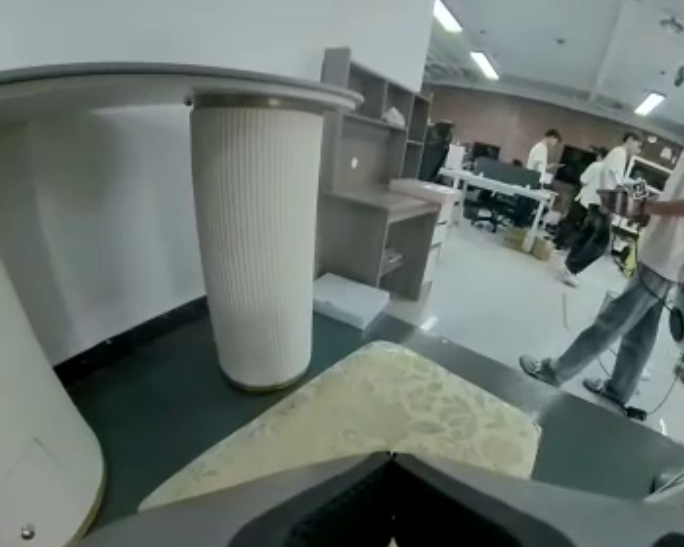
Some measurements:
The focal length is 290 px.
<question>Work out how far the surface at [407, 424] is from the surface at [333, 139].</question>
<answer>126.0 centimeters</answer>
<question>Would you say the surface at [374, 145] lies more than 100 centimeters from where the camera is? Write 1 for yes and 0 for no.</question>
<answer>1</answer>
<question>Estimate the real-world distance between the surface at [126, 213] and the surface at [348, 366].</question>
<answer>85.0 centimeters</answer>
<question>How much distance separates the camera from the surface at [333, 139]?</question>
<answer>127.5 centimeters</answer>
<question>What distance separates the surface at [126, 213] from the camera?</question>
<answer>80.4 centimeters</answer>
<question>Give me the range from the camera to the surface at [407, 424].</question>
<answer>26.0 centimeters</answer>
